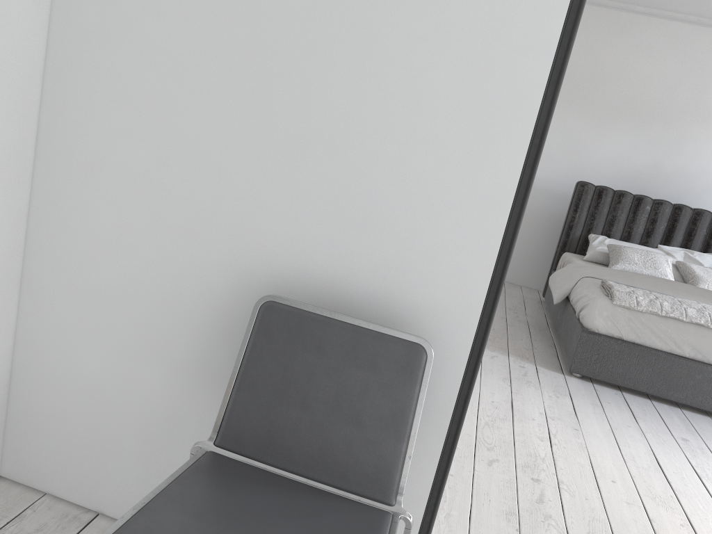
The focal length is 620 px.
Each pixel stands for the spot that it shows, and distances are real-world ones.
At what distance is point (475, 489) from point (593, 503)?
19.5 inches

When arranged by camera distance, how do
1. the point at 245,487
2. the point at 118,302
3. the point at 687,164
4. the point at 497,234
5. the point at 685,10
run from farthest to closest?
the point at 687,164 > the point at 685,10 > the point at 118,302 > the point at 497,234 > the point at 245,487

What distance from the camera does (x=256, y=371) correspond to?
54.6 inches

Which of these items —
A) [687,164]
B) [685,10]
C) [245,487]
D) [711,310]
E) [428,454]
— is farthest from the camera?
[687,164]

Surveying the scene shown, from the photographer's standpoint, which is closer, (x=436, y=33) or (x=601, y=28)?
(x=436, y=33)

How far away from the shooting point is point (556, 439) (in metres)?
2.91

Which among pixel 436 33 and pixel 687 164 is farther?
pixel 687 164

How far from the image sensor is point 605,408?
3.45 m

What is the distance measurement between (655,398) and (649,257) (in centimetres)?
153

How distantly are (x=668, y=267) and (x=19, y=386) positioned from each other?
470 cm

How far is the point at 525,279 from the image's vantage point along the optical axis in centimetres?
629

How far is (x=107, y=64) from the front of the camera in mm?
1507

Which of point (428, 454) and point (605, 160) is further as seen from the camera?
point (605, 160)

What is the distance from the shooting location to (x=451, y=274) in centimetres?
141

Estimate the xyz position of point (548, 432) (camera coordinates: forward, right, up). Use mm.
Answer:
(2964, 924, -804)

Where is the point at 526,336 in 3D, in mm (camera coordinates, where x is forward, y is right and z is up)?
(4490, 1243, -524)

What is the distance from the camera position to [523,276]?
6.28 m

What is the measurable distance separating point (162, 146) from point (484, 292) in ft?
2.80

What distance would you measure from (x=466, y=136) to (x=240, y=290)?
0.66 metres

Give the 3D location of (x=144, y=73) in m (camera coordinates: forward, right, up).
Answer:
(1.49, -0.51, 0.46)

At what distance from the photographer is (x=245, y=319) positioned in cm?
154

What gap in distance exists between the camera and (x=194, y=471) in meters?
1.28

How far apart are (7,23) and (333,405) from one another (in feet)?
3.72
